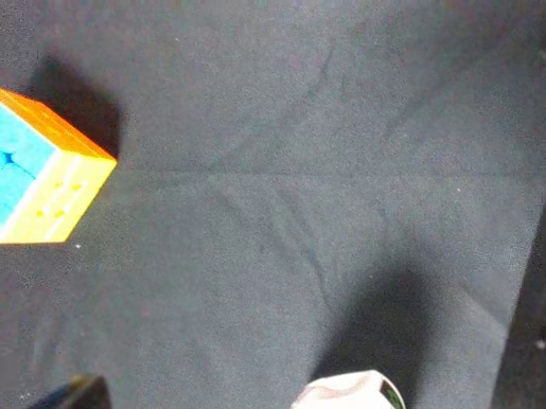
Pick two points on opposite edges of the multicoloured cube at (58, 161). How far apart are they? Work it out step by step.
True size ≈ 6.8 cm
Opposite edges: (58, 114), (58, 242)
Size in the image = 242 − 114 = 128 px
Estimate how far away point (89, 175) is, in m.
0.341
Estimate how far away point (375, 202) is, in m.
0.338
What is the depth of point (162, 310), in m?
0.358
